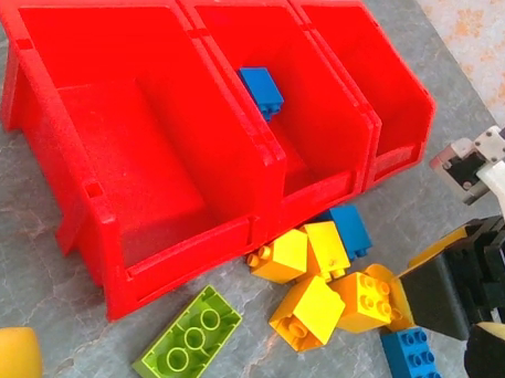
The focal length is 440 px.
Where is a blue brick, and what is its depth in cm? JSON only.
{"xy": [410, 359], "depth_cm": 33.6}
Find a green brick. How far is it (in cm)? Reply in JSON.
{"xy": [179, 356], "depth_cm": 25.2}
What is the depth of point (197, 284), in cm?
29.7
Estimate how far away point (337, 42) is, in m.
0.476
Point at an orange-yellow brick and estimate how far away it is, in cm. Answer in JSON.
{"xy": [364, 293], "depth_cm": 31.8}
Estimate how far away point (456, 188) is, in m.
0.295
